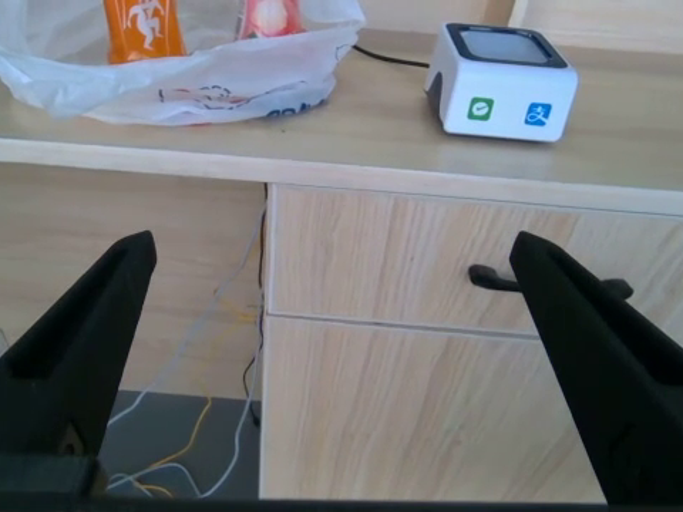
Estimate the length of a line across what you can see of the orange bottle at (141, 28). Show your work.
Actual span ~ 5.4 cm
Endpoints: (110, 32), (178, 25)
Apparent span = sqrt((178 - 110)**2 + (32 - 25)**2) = 68 px
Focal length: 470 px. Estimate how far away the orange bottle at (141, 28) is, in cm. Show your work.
Depth = focal length * actual span / apparent span = 470 * 5.4 / 68 = 37.3 cm
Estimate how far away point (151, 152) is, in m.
0.323
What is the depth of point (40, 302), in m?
1.066
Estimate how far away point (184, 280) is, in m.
0.980
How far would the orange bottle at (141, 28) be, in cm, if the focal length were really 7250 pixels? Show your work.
Depth = focal length * actual span / apparent span = 7250 * 5.4 / 68 = 575.7 cm
